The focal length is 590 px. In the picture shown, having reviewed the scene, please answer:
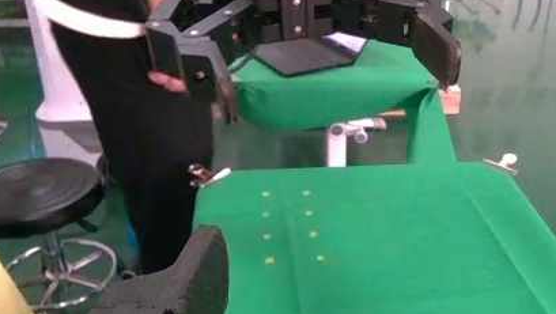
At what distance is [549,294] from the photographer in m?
0.735

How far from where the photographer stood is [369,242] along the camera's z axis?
87.9 centimetres

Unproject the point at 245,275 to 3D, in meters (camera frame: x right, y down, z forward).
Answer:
(-0.043, 0.167, 0.843)

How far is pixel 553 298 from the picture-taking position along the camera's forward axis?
727 mm

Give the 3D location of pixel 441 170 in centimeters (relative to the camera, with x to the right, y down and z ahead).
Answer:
(29.5, 2.4, 104.4)

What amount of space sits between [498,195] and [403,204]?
165 millimetres

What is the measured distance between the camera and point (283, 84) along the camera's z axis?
1.524 m

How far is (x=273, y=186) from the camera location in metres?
1.052

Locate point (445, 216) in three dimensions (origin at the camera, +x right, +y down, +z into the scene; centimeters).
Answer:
(26.8, 9.5, 91.8)

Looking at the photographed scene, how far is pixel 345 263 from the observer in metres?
0.841

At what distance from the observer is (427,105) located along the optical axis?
1.566m

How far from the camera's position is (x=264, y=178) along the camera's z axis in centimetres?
108.1

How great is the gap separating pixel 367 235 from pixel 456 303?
0.192 m

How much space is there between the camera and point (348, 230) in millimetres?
912
